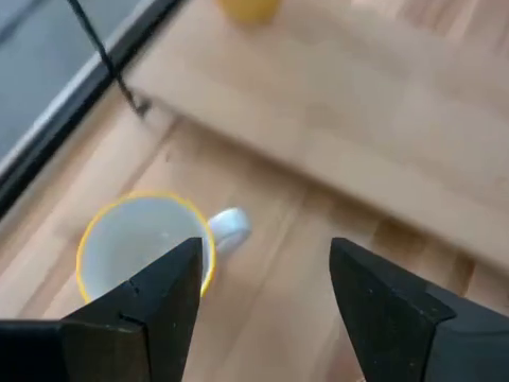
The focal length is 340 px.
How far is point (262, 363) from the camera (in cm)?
28.0
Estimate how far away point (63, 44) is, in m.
1.590
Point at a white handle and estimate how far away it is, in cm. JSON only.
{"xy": [229, 224], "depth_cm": 22.6}
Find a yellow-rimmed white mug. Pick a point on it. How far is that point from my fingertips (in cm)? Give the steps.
Where the fingertips would meet: pixel (271, 254), depth ≈ 11.0 cm
Yellow-rimmed white mug: pixel (146, 223), depth ≈ 21.9 cm
Ahead = object depth − fingertip depth = 21.9 − 11.0 = 10.9 cm
Right of the fingertips ≈ -6.9 cm
Down from the fingertips ≈ 0.0 cm
Total distance = √(ahead² + right² + down²) = √(10.9² + (-6.9)² + 0.0²) = 12.9 cm
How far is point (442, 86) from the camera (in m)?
0.313
